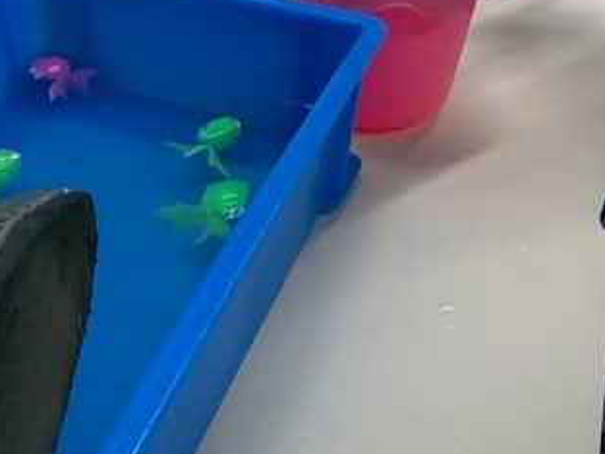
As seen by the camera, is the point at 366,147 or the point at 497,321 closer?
the point at 497,321

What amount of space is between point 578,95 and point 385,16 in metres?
0.15

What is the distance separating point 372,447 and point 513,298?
10.0 centimetres

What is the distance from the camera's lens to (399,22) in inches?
13.74

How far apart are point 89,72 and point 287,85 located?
0.10 metres

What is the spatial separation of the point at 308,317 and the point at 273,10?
0.449ft

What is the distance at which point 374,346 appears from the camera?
11.35 inches

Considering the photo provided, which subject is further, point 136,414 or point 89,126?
point 89,126

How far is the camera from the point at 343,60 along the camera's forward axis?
334mm

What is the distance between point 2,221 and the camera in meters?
0.07

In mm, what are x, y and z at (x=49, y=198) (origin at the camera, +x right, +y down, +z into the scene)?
(-28, -3, 83)

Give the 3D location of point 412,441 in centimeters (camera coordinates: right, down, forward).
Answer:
(3.8, 7.4, 25.8)

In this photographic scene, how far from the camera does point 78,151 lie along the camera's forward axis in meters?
0.35

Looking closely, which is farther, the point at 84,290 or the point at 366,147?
the point at 366,147

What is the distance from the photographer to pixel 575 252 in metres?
0.34

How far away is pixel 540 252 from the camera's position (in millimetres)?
341

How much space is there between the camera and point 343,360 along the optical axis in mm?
282

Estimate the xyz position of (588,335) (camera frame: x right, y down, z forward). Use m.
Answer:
(0.115, 0.044, 0.303)

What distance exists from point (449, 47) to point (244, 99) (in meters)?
0.10

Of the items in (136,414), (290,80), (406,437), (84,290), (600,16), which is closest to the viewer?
(84,290)

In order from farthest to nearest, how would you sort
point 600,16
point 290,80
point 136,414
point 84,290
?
1. point 600,16
2. point 290,80
3. point 136,414
4. point 84,290

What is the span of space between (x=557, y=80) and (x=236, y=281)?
304 millimetres

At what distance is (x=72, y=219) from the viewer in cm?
8.7
